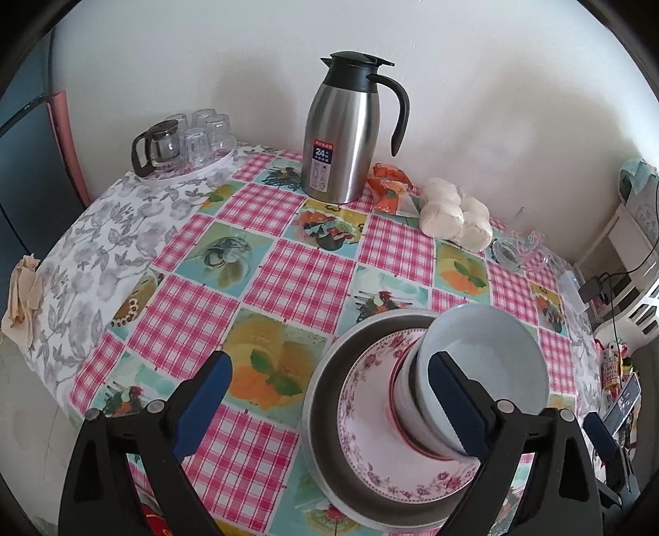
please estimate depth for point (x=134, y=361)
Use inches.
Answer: Roughly 9.2in
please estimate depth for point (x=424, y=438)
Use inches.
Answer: Roughly 5.3in
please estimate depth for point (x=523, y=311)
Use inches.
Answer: Roughly 14.2in
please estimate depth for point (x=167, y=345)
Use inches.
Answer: Roughly 10.1in
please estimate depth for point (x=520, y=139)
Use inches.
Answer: Roughly 15.1in
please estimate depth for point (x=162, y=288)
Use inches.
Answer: Roughly 11.7in
